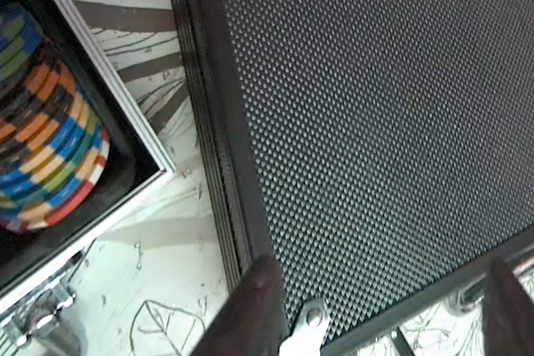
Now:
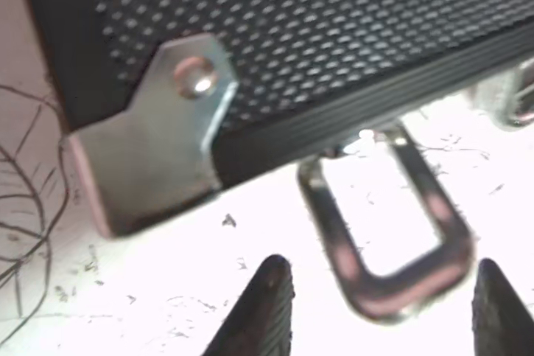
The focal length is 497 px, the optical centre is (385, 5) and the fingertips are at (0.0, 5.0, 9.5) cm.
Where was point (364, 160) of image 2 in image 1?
[380, 347]
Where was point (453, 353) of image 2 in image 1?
out of view
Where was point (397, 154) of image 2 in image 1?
[393, 342]
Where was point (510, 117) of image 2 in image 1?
[459, 306]
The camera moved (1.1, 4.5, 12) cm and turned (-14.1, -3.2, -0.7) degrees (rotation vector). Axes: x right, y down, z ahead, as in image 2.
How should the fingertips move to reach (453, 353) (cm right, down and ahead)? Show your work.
Same point in image 1: out of view, so can't triangulate
Estimated depth ≈ 16.4 cm
Right of the camera ≈ 2.3 cm
Down from the camera ≈ 10.8 cm
From the fingertips = (right, down, depth) - fingertips = (2.3, 10.8, 16.4) - (0.0, 5.0, 9.5) = (2.3, 5.8, 6.9) cm
Is that point where the fingertips would close? no
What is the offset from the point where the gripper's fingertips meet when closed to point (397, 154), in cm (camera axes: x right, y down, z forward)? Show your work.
Same point in image 1: (393, 342)
Lens distortion: small, but non-square pixels can throw off triangulation
Estimated depth ≈ 10.6 cm
Right of the camera ≈ 0.3 cm
Down from the camera ≈ 3.0 cm
From the fingertips = (right, down, depth) - fingertips = (0.3, 3.0, 10.6) - (0.0, 5.0, 9.5) = (0.3, -2.0, 1.1) cm
Is that point where the fingertips would close? no
